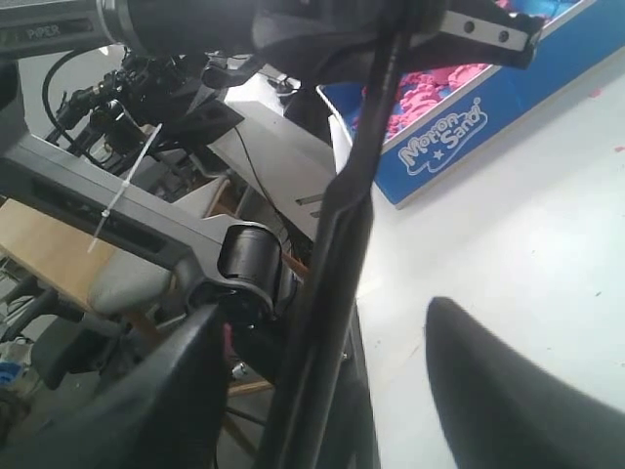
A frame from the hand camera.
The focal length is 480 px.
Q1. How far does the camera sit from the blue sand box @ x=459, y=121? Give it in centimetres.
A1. 61.9

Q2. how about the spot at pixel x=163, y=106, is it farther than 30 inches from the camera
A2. yes

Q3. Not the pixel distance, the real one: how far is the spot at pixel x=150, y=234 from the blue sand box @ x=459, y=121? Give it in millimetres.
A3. 403

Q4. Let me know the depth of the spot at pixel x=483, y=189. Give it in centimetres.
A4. 57.0

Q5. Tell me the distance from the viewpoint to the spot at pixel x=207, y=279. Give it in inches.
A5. 16.8

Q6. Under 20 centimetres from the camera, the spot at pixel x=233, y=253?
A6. no

